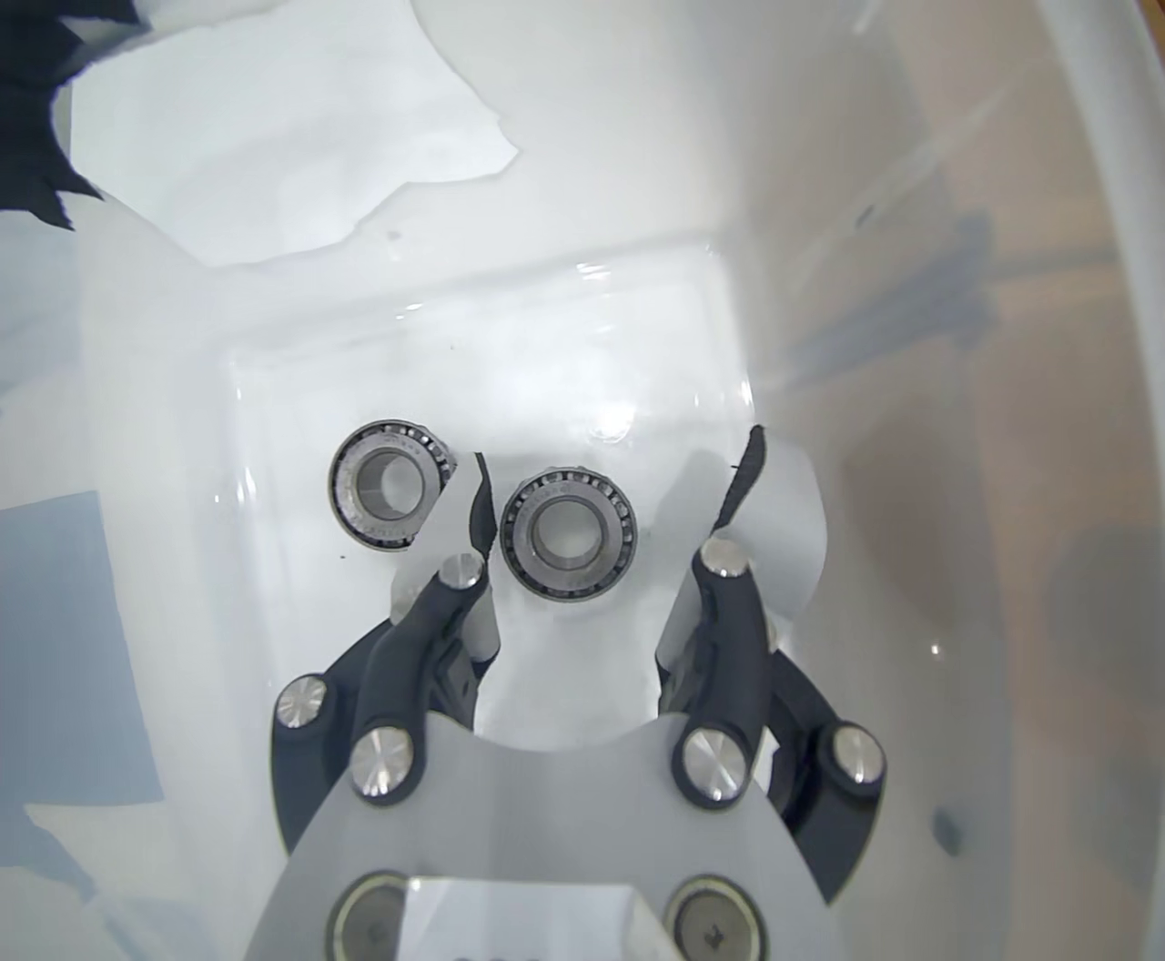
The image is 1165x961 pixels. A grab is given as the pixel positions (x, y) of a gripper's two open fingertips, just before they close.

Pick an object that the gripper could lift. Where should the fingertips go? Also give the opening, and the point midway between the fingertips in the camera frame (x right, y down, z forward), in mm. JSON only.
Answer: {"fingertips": [[556, 424], [577, 627]], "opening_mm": 57, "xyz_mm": [0, 18, 120]}

